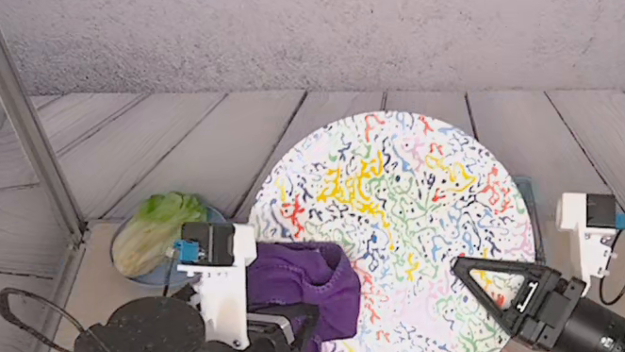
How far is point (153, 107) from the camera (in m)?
1.105
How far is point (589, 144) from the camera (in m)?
1.165
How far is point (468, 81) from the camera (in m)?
1.064
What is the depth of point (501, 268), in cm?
63.0
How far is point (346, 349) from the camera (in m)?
0.619
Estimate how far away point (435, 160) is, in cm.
63.1
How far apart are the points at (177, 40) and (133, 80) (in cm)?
10.4
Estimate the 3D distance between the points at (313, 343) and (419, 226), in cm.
13.9
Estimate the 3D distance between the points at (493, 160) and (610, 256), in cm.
13.1
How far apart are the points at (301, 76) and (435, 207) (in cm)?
51.8
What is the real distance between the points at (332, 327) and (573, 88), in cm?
66.6
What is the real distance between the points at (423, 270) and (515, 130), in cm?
61.3
